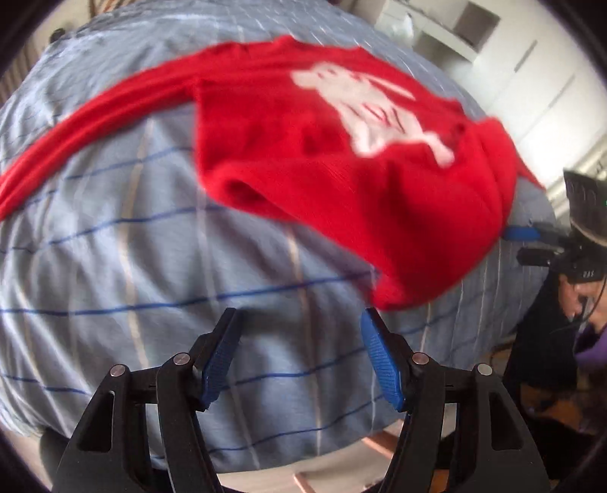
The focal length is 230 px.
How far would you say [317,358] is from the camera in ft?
0.429

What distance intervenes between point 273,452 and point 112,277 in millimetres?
156

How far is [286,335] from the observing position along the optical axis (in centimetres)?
12.5

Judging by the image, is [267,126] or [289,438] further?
[267,126]

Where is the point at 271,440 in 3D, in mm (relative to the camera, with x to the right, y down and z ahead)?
(-20, 127, 119)

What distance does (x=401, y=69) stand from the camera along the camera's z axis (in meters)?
0.338

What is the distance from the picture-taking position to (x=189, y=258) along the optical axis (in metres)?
0.115

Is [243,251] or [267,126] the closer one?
[243,251]

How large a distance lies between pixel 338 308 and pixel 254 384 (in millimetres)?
67

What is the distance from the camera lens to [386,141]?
0.176m

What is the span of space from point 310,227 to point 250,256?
0.039 metres

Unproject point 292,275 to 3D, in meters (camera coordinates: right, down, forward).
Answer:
(-0.005, 0.013, 0.129)

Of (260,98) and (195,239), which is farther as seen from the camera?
(260,98)

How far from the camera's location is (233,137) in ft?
0.474

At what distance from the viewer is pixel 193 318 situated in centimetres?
11.0

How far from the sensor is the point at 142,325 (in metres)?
0.100

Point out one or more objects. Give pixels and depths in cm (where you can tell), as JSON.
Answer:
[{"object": "bed", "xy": [152, 266], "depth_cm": 10.9}, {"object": "person", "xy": [584, 303]}]

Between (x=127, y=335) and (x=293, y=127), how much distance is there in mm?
177
